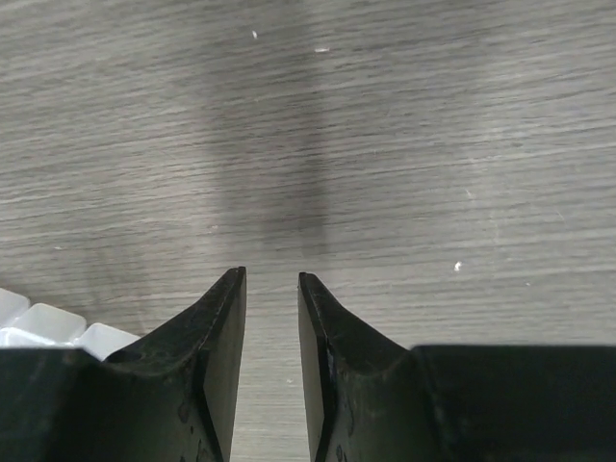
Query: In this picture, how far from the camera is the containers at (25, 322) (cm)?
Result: 17.6 centimeters
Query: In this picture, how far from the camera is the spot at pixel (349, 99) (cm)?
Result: 13.7 centimeters
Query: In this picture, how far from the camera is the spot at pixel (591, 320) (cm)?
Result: 16.4 centimeters
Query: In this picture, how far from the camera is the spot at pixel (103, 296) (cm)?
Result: 18.2 centimeters
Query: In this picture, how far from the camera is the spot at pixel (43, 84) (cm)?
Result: 14.3 centimeters
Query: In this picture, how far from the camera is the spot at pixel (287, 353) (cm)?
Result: 18.6 centimeters
